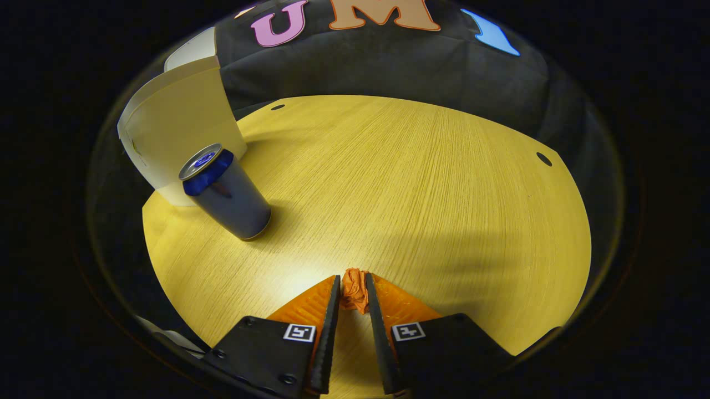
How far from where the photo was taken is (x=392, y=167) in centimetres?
21.2

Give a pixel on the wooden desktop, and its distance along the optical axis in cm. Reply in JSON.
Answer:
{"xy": [416, 182], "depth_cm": 19.4}

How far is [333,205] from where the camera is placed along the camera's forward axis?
0.605 ft

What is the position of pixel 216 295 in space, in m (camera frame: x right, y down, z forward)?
(-0.137, 0.090, 0.130)

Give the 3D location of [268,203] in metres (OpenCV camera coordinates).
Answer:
(-0.088, -0.017, 0.182)

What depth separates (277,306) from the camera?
125 mm

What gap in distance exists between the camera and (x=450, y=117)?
0.319m

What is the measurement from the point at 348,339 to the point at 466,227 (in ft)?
0.511

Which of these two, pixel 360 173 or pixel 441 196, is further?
pixel 360 173

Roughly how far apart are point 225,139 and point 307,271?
0.270 m

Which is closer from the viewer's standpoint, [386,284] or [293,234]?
[386,284]

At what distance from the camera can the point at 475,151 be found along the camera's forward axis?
22.9cm

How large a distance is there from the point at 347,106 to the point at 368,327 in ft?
1.580

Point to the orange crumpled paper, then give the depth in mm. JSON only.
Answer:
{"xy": [354, 289], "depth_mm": 121}

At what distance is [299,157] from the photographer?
24.4 cm

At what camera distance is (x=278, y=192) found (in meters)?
0.205

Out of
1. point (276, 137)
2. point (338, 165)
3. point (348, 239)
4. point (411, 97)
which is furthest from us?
point (411, 97)

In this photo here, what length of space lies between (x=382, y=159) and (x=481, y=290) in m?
0.203

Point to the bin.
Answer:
[177,138]

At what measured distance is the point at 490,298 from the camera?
0.107 m
